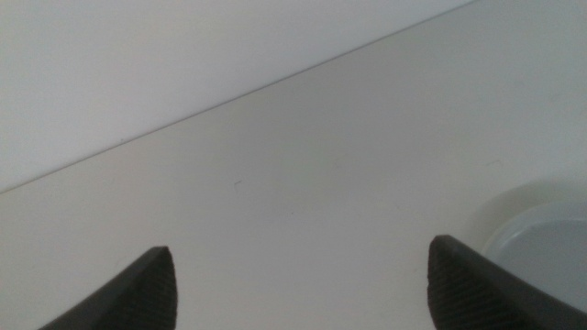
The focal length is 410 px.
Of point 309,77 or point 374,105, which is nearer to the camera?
point 374,105

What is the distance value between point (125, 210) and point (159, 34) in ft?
0.654

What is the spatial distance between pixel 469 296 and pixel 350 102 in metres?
0.425

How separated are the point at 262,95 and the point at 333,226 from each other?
0.666 ft

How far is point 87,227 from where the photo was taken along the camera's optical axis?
0.472 m

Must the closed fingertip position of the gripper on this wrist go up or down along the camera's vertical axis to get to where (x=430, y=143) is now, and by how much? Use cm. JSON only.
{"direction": "up", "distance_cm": 5.5}

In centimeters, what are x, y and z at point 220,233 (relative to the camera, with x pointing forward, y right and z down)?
(43.9, -7.7, 7.2)

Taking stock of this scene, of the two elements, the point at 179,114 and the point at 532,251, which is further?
the point at 179,114

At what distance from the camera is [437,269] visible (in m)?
0.113

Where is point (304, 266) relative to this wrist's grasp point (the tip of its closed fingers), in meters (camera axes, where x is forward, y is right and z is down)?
(0.288, 0.006, 0.068)

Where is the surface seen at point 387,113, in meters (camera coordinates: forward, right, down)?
(0.490, 0.111, -0.061)

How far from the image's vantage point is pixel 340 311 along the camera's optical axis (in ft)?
1.255

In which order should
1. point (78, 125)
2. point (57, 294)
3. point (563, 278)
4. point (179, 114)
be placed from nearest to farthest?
point (563, 278), point (57, 294), point (78, 125), point (179, 114)

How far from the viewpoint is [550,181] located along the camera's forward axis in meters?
0.418

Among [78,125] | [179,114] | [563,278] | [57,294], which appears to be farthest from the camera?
[179,114]

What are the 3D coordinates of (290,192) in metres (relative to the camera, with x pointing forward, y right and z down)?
(0.451, -0.003, 0.030)

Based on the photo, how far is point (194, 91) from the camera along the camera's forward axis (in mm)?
497

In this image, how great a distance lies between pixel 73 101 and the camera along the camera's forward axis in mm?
449

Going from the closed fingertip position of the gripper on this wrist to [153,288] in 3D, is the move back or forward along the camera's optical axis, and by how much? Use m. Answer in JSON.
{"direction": "back", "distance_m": 0.019}

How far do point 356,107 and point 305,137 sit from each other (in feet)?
0.238

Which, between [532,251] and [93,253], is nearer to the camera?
[532,251]

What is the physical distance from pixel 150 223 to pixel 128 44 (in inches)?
7.51

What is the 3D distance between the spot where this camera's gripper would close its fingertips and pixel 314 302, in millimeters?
287

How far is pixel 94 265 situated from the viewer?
447 millimetres

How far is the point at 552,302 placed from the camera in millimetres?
81

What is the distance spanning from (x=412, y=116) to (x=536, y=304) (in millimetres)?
421

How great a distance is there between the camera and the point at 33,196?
50.8 centimetres
